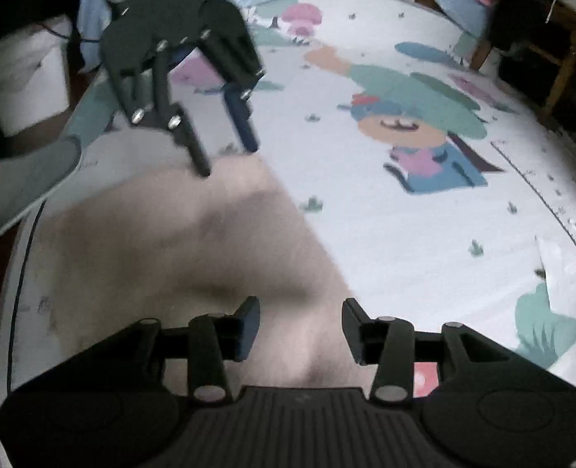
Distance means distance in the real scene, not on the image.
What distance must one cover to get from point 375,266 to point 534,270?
23.7 centimetres

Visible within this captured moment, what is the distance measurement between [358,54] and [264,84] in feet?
1.279

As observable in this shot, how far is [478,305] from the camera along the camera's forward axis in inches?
10.64

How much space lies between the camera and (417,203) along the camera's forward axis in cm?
35.7

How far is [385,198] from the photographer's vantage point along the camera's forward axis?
1.162 feet

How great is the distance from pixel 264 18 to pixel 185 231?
757 mm

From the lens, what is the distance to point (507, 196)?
0.400 metres

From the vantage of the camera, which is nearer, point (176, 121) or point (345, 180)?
point (176, 121)

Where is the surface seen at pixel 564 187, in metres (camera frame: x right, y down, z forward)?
(0.602, -0.102, 0.465)

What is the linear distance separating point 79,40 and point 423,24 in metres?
1.074

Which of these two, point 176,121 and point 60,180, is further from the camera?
point 60,180

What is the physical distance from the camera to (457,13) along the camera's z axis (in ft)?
2.515

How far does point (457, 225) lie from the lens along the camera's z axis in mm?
341

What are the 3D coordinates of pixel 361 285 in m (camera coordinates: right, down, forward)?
(0.067, 0.047, 0.275)

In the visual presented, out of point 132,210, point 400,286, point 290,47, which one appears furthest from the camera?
point 290,47

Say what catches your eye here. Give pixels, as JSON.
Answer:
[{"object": "garment", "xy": [172, 250]}]

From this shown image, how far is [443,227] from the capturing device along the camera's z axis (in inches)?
13.22

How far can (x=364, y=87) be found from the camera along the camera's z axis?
1.900 ft
